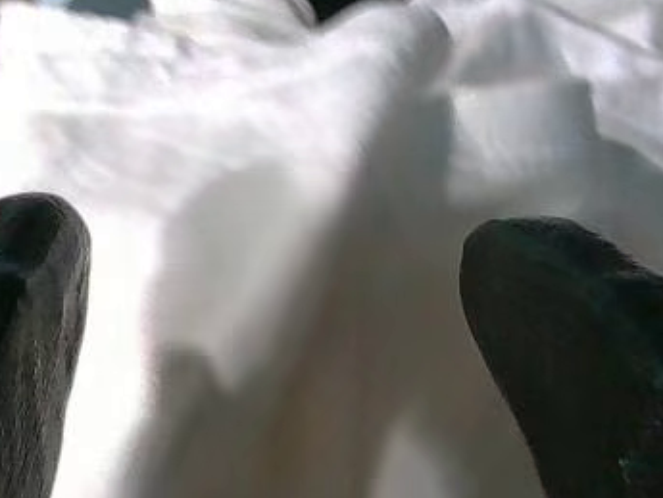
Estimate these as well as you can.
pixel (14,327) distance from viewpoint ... 69 millimetres.
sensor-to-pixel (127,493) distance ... 110 millimetres.
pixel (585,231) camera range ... 95 millimetres.
